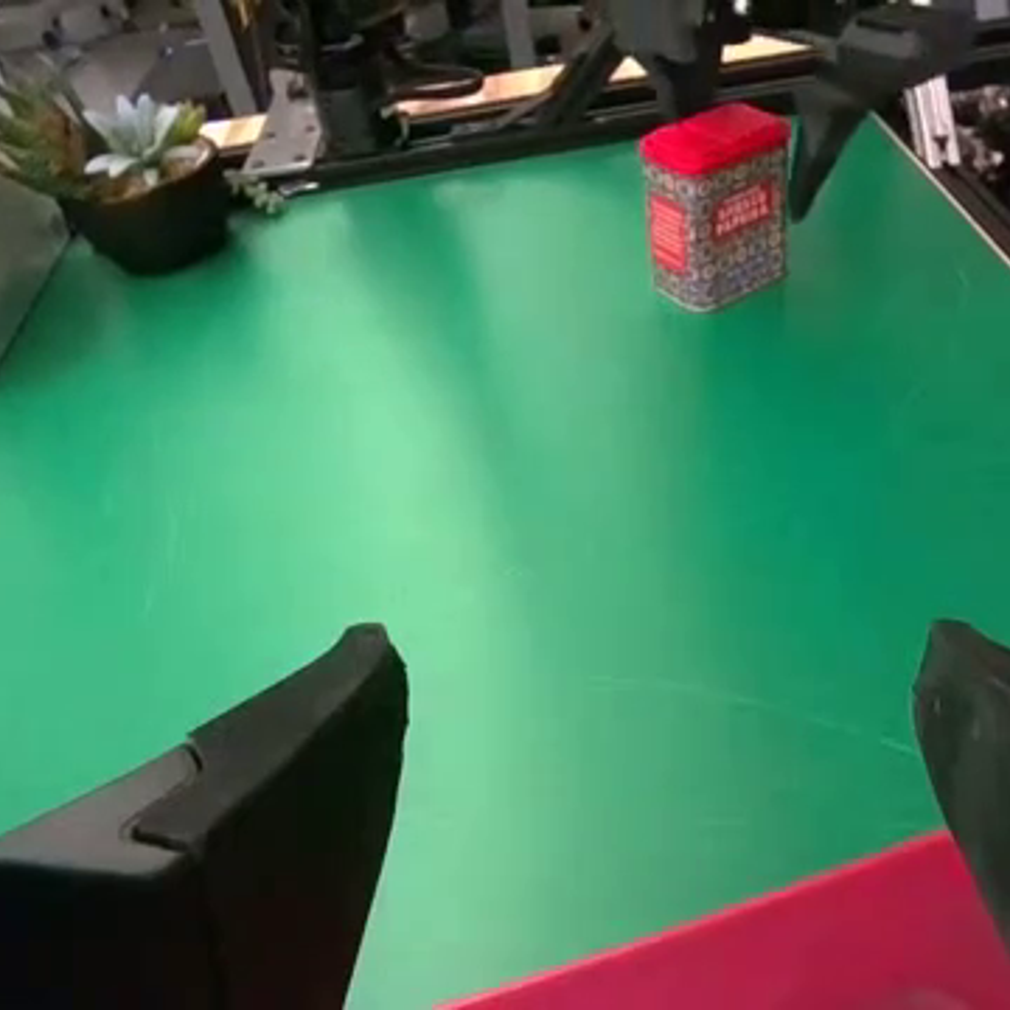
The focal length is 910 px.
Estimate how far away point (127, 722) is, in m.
0.336
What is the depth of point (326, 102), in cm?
62.3
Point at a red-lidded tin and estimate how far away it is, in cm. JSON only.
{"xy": [714, 209], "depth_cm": 44.6}
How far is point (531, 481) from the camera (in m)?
0.405
